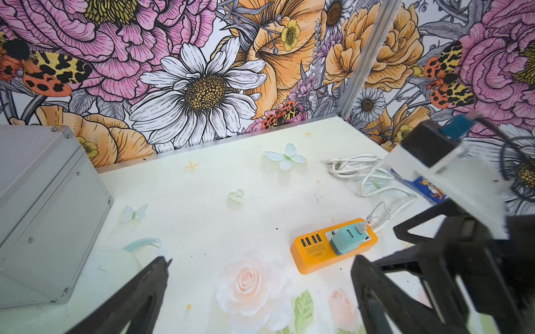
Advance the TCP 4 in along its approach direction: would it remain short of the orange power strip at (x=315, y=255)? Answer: yes
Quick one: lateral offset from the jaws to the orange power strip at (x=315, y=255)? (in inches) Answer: right: 3.5 in
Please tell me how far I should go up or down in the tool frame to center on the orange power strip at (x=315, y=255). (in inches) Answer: down: 7.3 in
